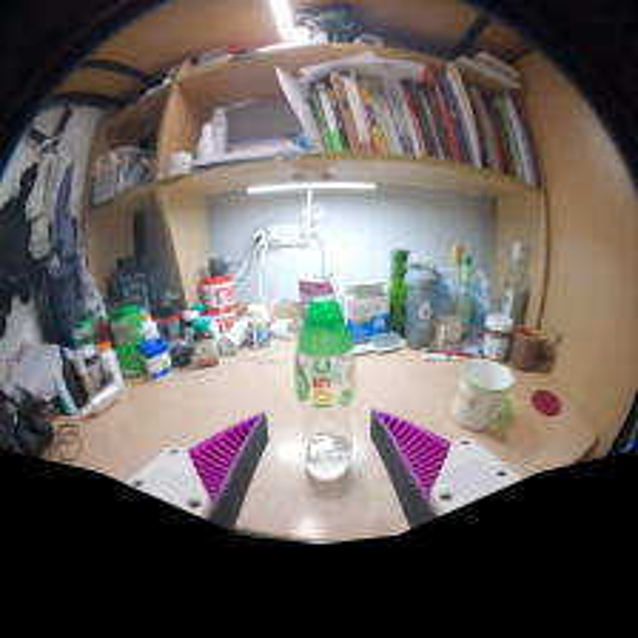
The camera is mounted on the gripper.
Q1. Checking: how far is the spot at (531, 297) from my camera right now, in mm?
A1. It's 505 mm away.

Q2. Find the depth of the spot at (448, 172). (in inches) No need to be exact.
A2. 17 in, roughly.

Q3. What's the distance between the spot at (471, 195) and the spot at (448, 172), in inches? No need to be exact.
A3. Around 17 in, point to point.

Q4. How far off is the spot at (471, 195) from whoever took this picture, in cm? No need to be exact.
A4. Approximately 72 cm.

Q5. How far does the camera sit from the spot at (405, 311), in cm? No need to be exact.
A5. 67 cm or so.

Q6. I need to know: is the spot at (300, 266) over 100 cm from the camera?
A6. No.

